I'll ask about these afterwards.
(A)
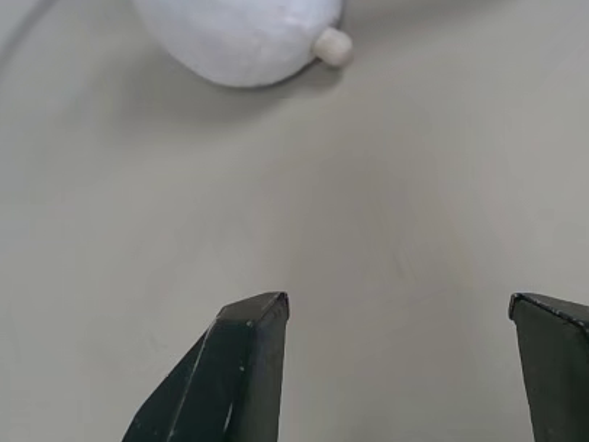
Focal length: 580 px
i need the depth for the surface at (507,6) Approx. 20.9 cm
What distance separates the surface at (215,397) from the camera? Approx. 6.5 cm
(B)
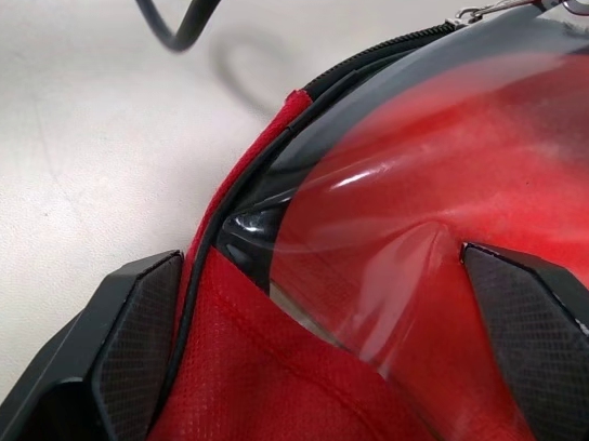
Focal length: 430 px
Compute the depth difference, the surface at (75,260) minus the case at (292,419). Approx. 2.2 cm
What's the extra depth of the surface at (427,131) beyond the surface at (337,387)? Approx. 3.1 cm
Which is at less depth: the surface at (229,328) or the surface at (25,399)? The surface at (25,399)
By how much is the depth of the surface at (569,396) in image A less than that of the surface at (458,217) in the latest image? 4.0 cm
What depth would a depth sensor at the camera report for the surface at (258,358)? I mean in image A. Approx. 7.3 cm
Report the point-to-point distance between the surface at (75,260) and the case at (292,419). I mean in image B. Approx. 6.7 cm
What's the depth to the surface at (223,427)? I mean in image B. Approx. 8.0 cm
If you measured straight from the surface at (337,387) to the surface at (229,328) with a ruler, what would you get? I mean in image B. Approx. 2.5 cm
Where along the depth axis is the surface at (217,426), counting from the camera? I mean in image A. Approx. 6.2 cm
